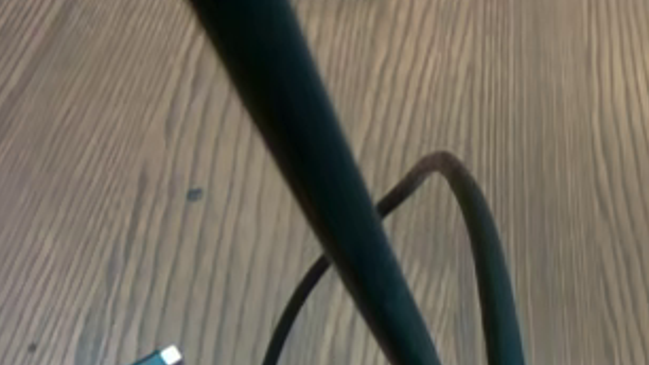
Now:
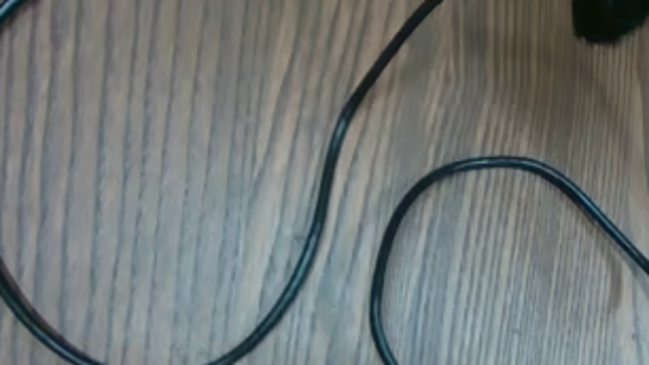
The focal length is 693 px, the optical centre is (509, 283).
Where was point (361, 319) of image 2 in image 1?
out of view
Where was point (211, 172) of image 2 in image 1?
out of view
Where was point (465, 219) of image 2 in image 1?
out of view
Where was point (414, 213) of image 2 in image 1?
out of view
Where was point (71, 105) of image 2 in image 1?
out of view
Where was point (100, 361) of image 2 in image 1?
out of view
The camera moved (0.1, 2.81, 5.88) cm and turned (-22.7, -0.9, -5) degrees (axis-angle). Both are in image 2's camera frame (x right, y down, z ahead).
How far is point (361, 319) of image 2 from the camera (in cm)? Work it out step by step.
Match in image 1: out of view, so can't triangulate
Estimated depth ≈ 28.6 cm
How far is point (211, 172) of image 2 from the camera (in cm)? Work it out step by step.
Match in image 1: out of view, so can't triangulate
Estimated depth ≈ 28.0 cm
